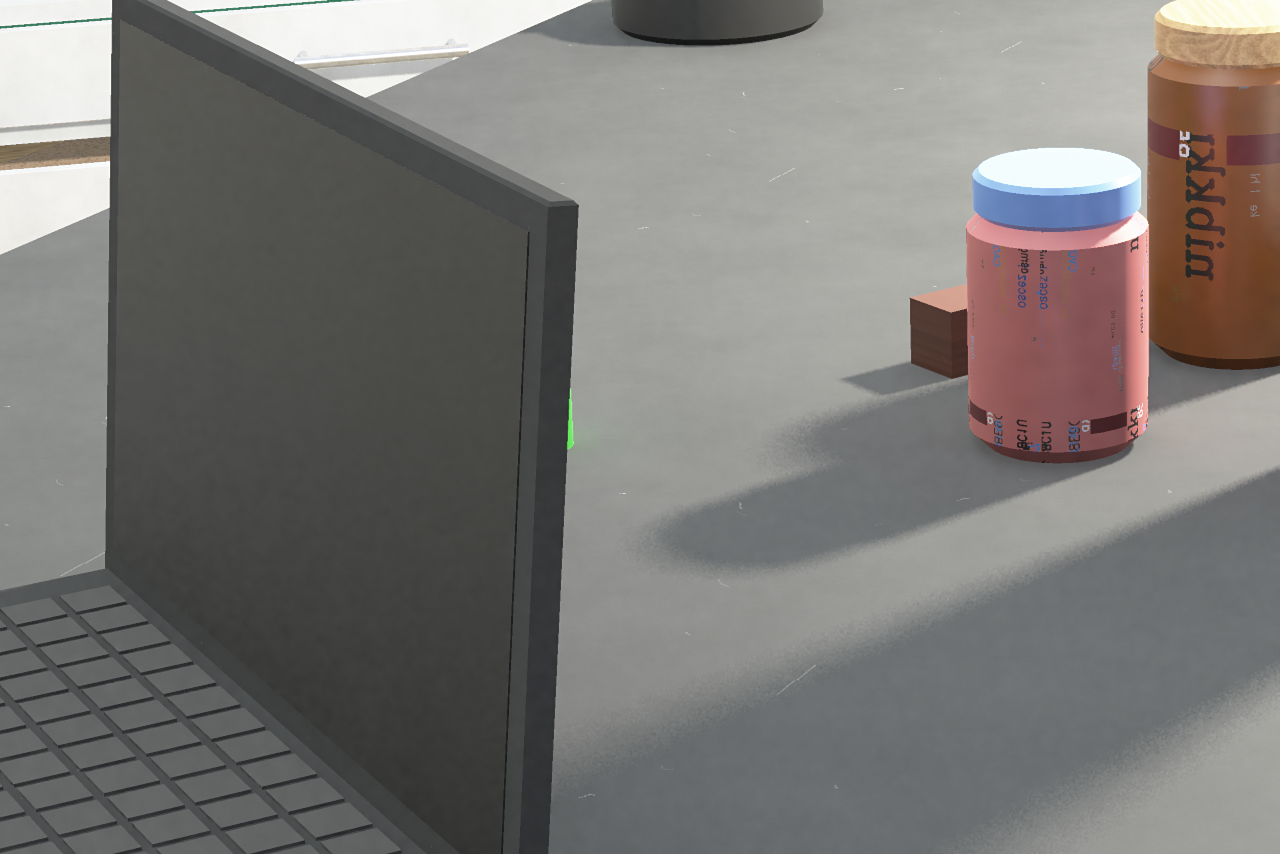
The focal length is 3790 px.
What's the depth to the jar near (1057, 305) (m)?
Depth: 1.25 m.
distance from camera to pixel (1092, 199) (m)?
It's roughly 1.24 m from the lens.
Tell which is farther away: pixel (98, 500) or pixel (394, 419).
It's pixel (98, 500).
